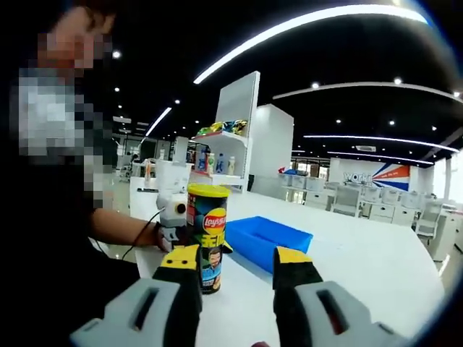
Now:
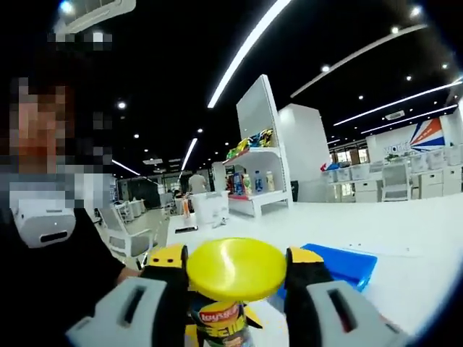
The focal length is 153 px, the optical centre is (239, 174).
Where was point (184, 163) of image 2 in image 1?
[150, 129]
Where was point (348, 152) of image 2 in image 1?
[309, 165]
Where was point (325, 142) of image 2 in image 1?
[290, 148]
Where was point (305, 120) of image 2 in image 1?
[279, 123]
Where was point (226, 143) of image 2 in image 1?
[197, 121]
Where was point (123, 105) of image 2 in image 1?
[117, 55]
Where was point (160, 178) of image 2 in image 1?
[123, 138]
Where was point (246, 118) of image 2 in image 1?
[226, 104]
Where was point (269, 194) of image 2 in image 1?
[228, 176]
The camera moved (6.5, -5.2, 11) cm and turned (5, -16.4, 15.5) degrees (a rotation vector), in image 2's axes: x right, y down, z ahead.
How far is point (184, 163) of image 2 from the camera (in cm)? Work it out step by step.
Match in image 1: (150, 129)
Lens distortion: too large to triangulate
Depth: about 588.4 cm
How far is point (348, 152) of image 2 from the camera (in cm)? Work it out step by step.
Match in image 1: (309, 165)
Lens distortion: too large to triangulate
Depth: about 539.0 cm
